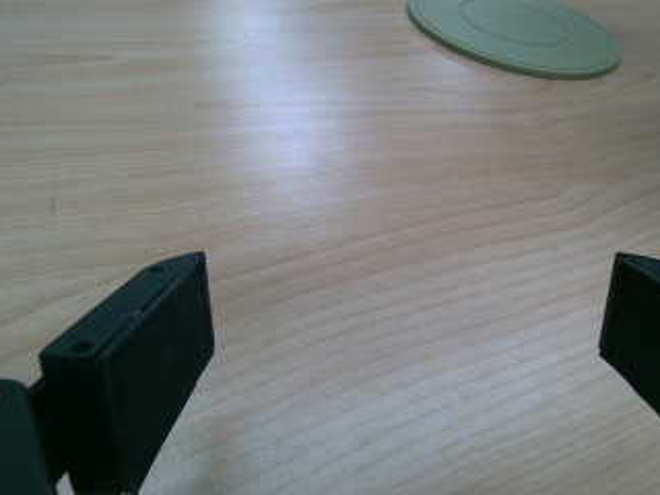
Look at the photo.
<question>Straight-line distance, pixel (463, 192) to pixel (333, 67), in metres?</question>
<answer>About 0.116 metres</answer>
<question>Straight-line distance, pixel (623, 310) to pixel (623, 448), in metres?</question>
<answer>About 0.061 metres</answer>
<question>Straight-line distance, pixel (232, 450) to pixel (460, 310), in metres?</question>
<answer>About 0.083 metres</answer>
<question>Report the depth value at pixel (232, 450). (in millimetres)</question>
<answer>About 116 millimetres</answer>
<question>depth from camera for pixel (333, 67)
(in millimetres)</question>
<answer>About 255 millimetres</answer>
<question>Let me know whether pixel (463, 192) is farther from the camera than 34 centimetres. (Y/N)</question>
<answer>N</answer>
